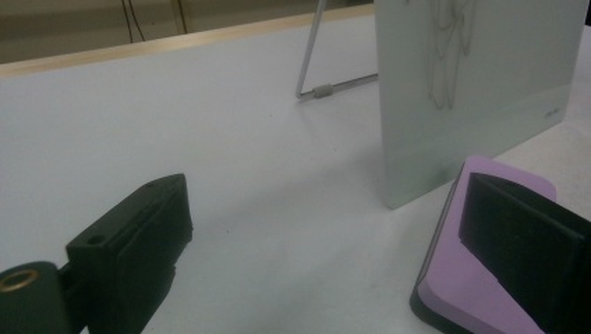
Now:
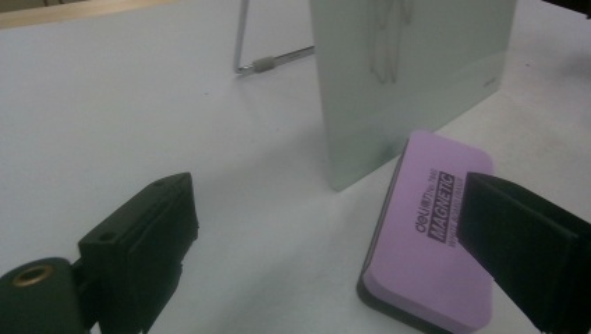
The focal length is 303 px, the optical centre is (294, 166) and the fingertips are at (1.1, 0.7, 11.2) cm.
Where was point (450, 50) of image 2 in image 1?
[509, 81]
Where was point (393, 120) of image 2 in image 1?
[450, 144]
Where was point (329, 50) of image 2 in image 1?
[391, 77]
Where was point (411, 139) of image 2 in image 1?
[467, 163]
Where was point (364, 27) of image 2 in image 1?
[424, 57]
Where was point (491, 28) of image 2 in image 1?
[553, 60]
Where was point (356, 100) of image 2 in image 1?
[414, 123]
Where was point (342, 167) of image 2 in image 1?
[397, 186]
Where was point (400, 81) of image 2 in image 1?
[458, 108]
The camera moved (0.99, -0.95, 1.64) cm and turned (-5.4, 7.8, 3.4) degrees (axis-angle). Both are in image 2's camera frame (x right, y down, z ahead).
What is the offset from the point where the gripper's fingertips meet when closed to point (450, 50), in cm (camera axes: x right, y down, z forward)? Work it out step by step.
Match in image 1: (509, 81)
Lens distortion: small
With the camera's turn undone = (509, 81) rotated by (5.4, -7.8, -3.4) degrees = (452, 47)
Disparity in y = 47 − 50 = -3 px, too small to triangulate
Estimated depth ≈ 20.8 cm
Right of the camera ≈ 10.9 cm
Down from the camera ≈ -8.0 cm
Offset = (right, down, depth) − fingertips = (10.9, -8.0, 20.8) − (1.1, 0.7, 11.2) = (9.8, -8.7, 9.6) cm
Between the fingers? no
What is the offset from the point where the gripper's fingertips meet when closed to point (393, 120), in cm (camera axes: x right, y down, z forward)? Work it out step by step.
Match in image 1: (450, 144)
Lens distortion: small, but the point shifts too little to triangulate reliably
Estimated depth ≈ 19.4 cm
Right of the camera = (x − centre x) × depth / focal length = (393 − 294) × 19.4 / 303 = 6.3 cm
Down from the camera = (y − centre y) × depth / focal length = (120 − 166) × 19.4 / 303 = -2.9 cm
Offset = (right, down, depth) − fingertips = (6.3, -2.9, 19.4) − (1.1, 0.7, 11.2) = (5.2, -3.6, 8.2) cm
Between the fingers? no
